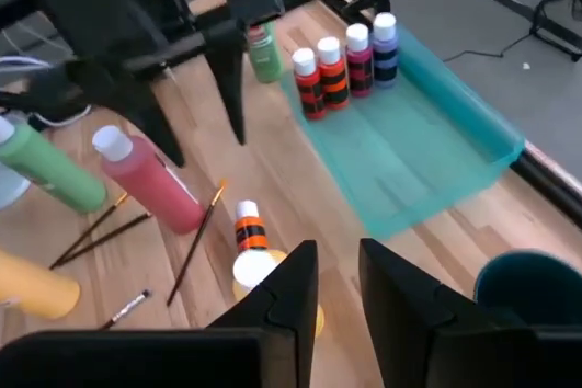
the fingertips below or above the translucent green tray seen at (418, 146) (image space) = below
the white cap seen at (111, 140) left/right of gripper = left
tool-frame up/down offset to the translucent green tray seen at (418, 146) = down: 5.1 centimetres
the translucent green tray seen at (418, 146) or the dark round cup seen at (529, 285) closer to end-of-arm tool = the dark round cup
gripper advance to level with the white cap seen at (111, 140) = 22.5 centimetres
